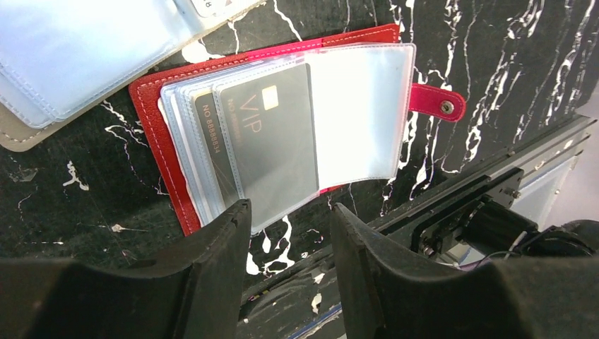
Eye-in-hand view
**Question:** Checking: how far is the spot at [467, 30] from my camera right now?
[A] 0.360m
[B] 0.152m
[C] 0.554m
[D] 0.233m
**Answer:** D

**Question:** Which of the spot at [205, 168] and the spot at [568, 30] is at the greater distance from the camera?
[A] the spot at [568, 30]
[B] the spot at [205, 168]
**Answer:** A

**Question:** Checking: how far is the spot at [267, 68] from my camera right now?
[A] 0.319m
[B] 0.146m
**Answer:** B

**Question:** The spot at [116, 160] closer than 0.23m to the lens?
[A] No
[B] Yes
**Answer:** B

